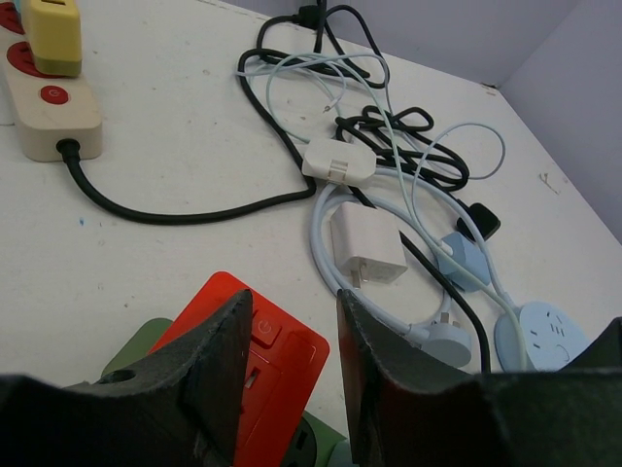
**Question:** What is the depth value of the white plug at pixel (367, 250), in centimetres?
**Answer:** around 29.5 cm

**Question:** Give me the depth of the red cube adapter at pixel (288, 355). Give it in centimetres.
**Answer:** around 14.8 cm

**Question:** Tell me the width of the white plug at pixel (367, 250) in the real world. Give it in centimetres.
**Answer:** around 5.6 cm

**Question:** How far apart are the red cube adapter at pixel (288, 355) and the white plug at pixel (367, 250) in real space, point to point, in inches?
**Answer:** around 6.3 in

